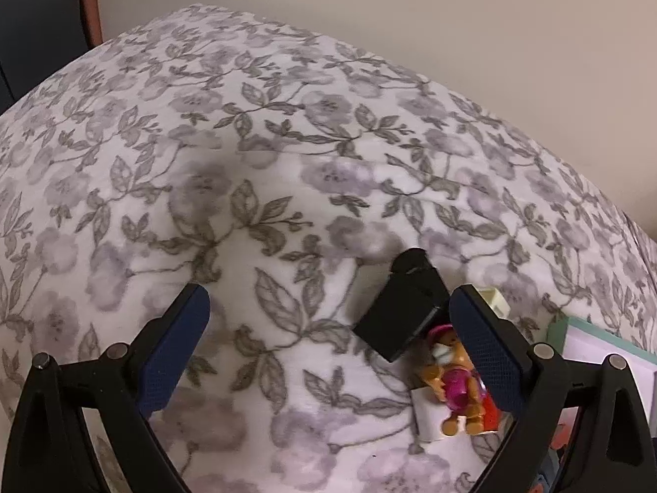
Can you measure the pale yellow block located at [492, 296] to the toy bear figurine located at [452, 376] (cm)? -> 7.1
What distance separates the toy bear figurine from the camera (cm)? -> 14.7
